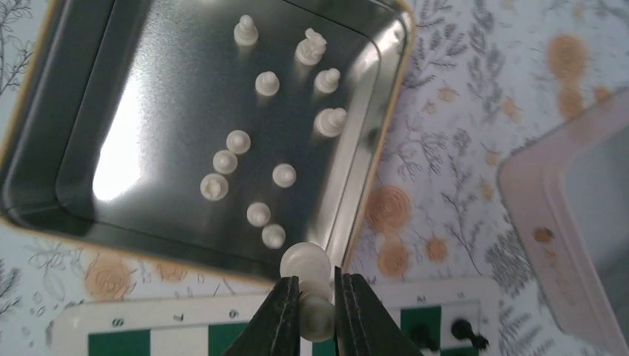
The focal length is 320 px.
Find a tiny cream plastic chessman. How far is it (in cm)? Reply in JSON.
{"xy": [239, 140], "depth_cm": 21.5}
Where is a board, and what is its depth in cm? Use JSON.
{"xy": [193, 326], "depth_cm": 21.9}
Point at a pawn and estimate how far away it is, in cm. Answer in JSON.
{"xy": [331, 119], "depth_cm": 21.4}
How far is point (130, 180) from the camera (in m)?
0.205
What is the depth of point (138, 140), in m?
0.205
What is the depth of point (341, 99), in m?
0.234
